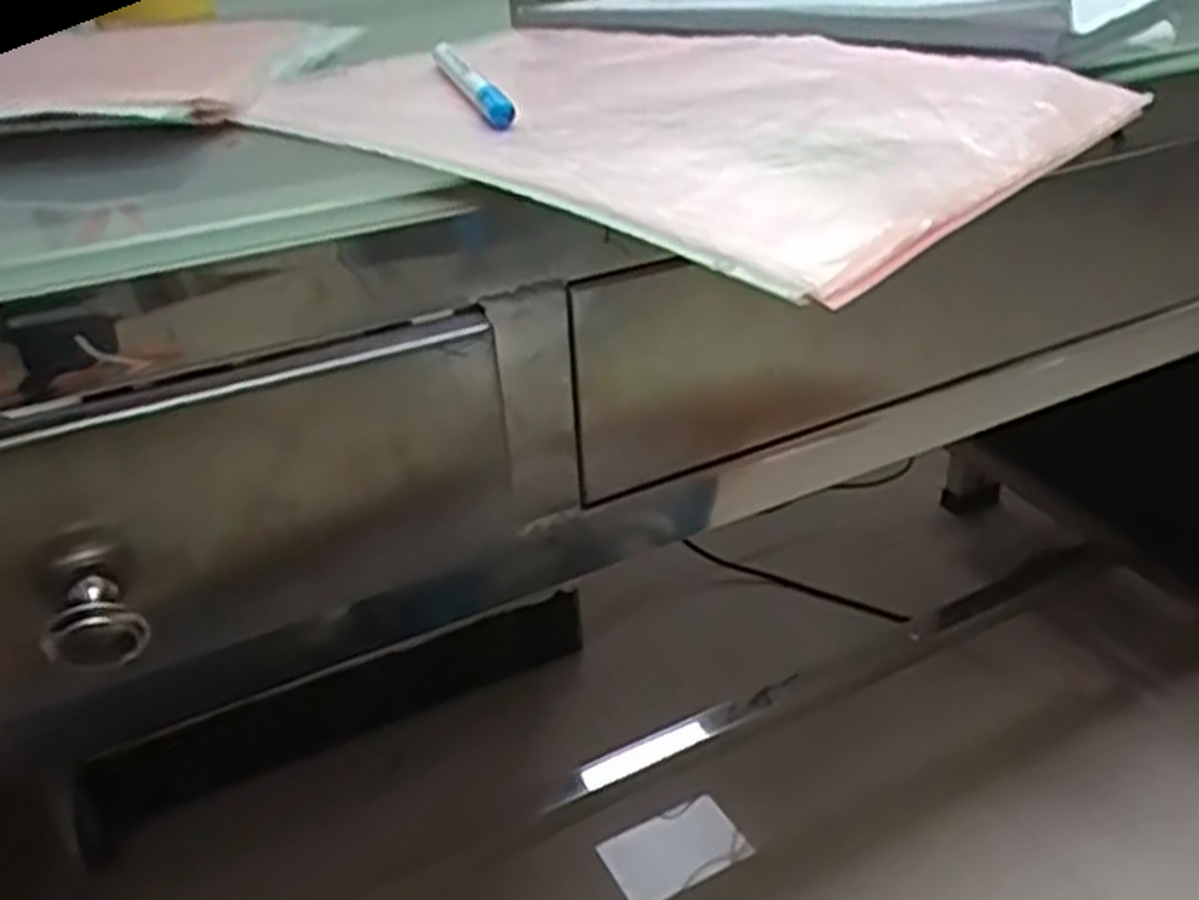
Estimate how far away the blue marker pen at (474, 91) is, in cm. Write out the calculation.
Edge pixels: (434, 47), (512, 124)
Actual size across the line of sight ≈ 4.3 cm
Size in pixels = √((512 − 434)² + (124 − 47)²) = 110 px
Focal length ≈ 1020 px
Distance from the camera = focal length × actual size / size in pixels = 1020 × 4.3 / 110 = 39.9 cm
